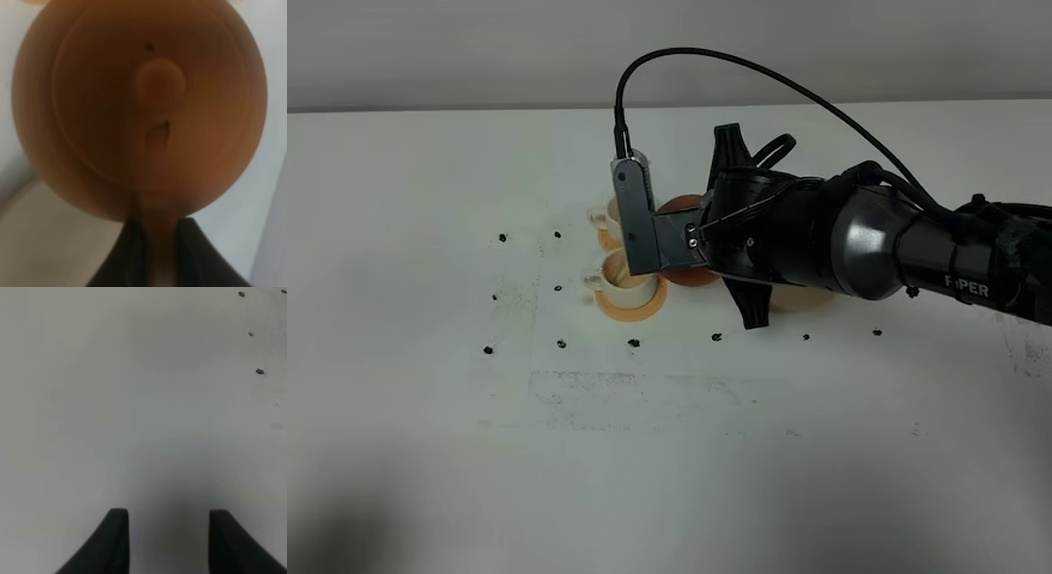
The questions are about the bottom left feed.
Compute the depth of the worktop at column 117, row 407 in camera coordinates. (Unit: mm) 381
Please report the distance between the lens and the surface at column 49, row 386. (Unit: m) 0.393
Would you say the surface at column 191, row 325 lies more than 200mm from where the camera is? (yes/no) Yes
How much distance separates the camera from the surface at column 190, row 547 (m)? 0.308
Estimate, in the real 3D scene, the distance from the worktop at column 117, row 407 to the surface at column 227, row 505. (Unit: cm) 14.9
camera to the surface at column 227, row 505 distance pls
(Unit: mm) 327
